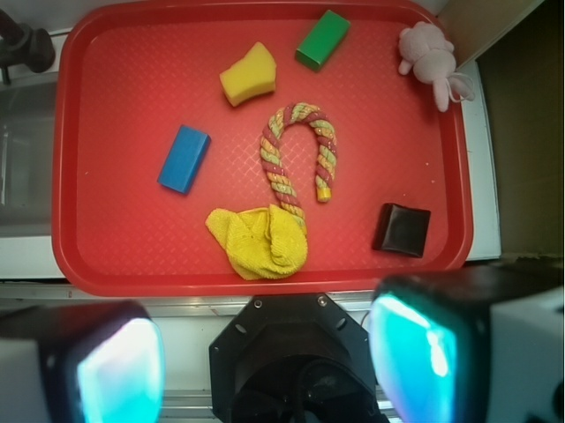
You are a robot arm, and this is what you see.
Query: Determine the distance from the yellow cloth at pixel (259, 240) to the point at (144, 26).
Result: 25.7 centimetres
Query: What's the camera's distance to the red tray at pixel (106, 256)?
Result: 27.5 centimetres
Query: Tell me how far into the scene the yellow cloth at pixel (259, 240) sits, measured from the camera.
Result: 26.3 centimetres
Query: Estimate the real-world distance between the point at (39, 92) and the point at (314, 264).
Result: 34.8 centimetres
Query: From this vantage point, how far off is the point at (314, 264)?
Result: 27.9 centimetres
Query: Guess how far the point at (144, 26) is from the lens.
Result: 29.4 centimetres
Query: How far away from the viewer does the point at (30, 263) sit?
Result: 28.5 centimetres
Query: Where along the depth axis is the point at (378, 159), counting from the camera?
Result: 28.9 centimetres
